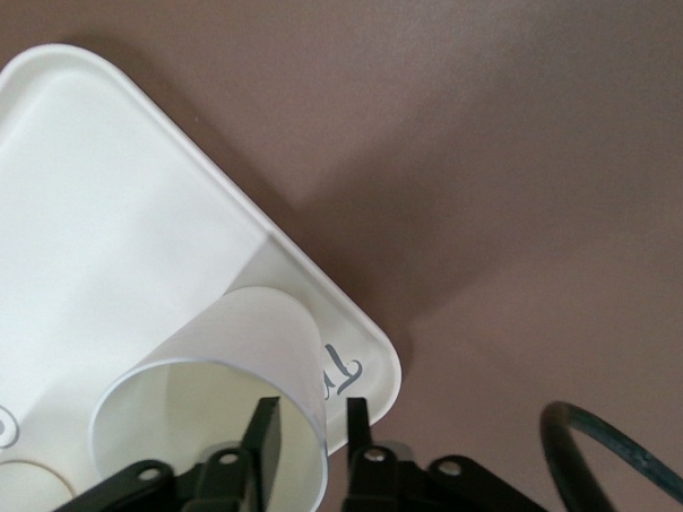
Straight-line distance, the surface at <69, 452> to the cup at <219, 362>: 7.3 inches.
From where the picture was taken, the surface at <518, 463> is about 9.2 inches away.
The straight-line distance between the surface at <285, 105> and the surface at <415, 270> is 3.7 inches.
